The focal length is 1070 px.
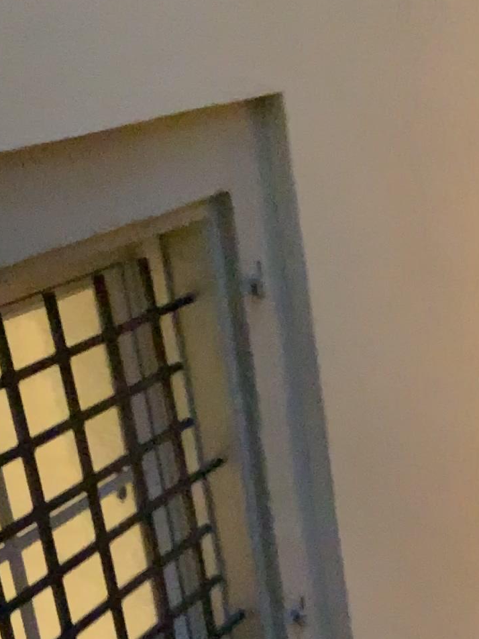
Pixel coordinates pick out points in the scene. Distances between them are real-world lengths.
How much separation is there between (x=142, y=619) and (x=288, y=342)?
0.62 metres

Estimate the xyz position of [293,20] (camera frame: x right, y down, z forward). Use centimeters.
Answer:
(10, -56, 203)

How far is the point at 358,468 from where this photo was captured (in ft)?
7.61

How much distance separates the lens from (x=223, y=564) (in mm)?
2098

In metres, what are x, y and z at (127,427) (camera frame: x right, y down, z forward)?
(-0.20, 0.20, 1.97)

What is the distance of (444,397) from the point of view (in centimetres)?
269

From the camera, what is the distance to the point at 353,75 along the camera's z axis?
2240mm

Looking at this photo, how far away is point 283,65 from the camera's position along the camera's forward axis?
201cm

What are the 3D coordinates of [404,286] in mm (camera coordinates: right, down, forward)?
(380, -75, 2460)

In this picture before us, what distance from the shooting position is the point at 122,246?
1881 mm

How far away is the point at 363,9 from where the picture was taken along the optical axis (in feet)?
7.43

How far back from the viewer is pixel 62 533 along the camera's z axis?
6.78ft

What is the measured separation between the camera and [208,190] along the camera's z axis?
188cm
